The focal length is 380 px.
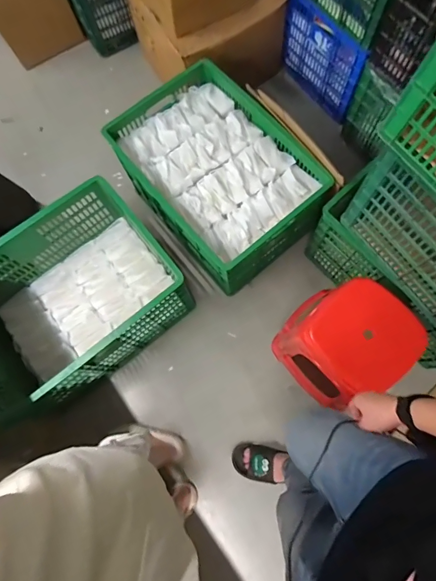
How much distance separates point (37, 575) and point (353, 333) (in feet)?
2.730

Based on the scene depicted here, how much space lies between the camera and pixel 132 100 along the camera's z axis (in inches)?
69.36

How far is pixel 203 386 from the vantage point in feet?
4.752

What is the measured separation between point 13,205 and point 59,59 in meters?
0.872

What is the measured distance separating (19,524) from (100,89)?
185.3 centimetres

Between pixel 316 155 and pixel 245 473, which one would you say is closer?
pixel 316 155

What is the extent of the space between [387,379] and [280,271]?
0.622 m

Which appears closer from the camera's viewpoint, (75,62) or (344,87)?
(344,87)

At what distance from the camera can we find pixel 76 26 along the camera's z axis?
173.0 centimetres

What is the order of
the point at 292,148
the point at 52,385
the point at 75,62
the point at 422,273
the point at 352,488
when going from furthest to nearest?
the point at 75,62, the point at 292,148, the point at 52,385, the point at 422,273, the point at 352,488

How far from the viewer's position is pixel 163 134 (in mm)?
1288

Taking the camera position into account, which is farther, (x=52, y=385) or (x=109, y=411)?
(x=109, y=411)

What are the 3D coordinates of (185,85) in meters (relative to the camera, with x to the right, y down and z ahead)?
(-0.115, -0.739, 1.328)

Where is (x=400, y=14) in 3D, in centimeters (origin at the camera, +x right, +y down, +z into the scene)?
(53.9, -81.6, 104.9)

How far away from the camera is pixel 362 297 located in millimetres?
999

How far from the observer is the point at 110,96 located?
5.802ft

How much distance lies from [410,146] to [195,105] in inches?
34.22

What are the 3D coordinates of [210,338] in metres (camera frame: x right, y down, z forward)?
(-0.027, 0.182, 1.487)

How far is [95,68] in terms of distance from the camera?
5.941 ft

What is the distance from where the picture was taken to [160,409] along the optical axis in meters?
1.432

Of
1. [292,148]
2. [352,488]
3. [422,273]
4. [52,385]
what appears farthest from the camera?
[292,148]

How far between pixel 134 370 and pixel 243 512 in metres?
0.611

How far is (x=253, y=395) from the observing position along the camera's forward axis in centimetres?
142.6
